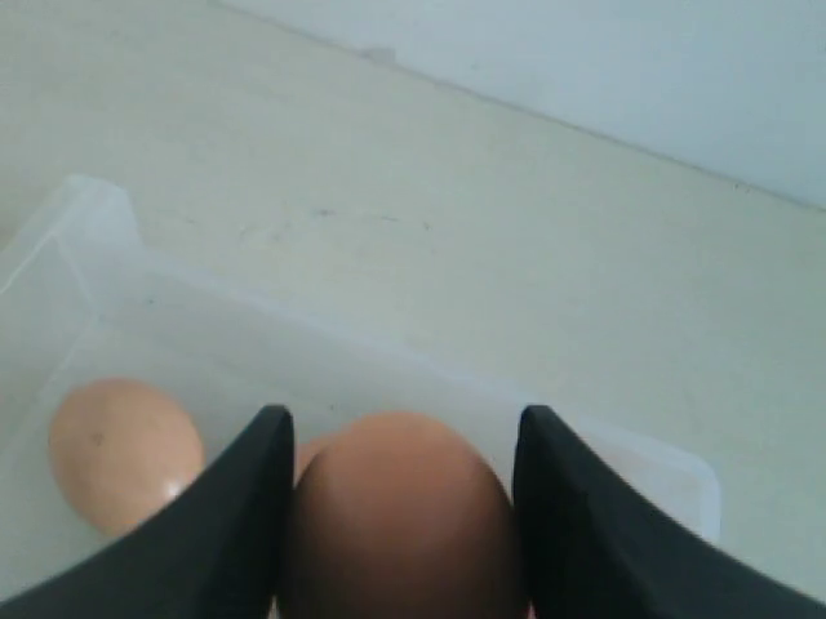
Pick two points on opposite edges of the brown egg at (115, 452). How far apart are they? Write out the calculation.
Physical size ≈ 4.6 cm
Opposite edges: (67, 501), (169, 398)
Apparent size = √((169 − 67)² + (501 − 398)²) = 145 px
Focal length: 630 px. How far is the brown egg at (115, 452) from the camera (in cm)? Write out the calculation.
Depth = focal length × physical size / apparent size = 630 × 4.6 / 145 = 20.0 cm
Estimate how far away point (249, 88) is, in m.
0.370
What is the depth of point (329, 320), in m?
0.294
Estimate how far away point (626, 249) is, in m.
0.340
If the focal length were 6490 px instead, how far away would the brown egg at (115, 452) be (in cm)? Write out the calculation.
Depth = focal length × physical size / apparent size = 6490 × 4.6 / 145 = 205.9 cm
